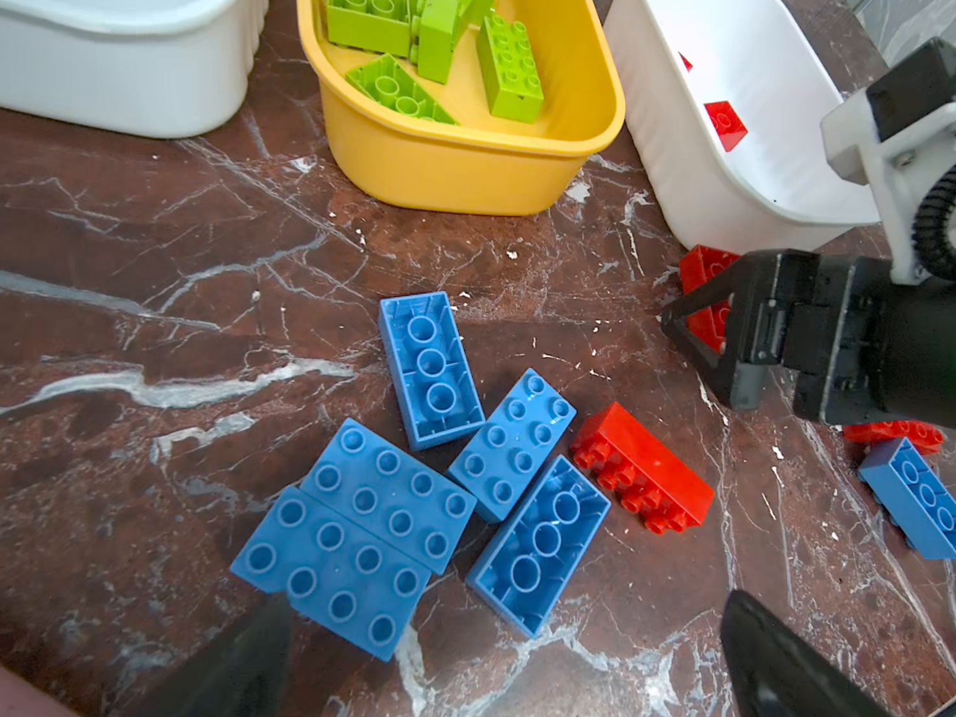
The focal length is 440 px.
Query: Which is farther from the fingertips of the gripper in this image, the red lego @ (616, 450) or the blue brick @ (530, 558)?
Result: the red lego
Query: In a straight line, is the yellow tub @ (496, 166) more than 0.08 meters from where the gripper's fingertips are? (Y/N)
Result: Y
